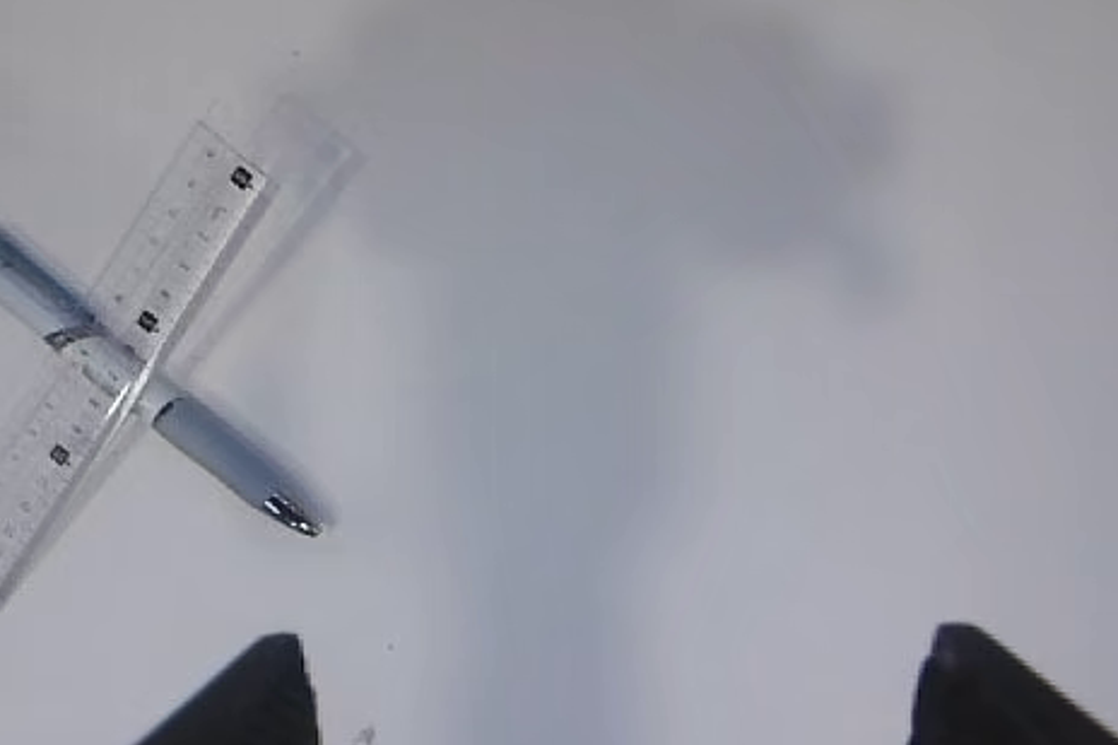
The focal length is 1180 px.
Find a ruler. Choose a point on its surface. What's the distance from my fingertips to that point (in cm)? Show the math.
Where the fingertips would meet: at (605, 662), depth ≈ 12.1 cm
Ruler: at (191, 225), depth ≈ 32.4 cm
Forward = object depth - fingertip depth = 32.4 - 12.1 = 20.3 cm
Right of the fingertips ≈ -11.5 cm
Down from the fingertips ≈ -7.7 cm
Straight-line distance = √(forward² + right² + down²) = √(20.3² + (-11.5)² + (-7.7)²) = 24.6 cm
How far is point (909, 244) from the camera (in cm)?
31.6
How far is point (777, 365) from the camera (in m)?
0.322
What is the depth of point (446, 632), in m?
0.339
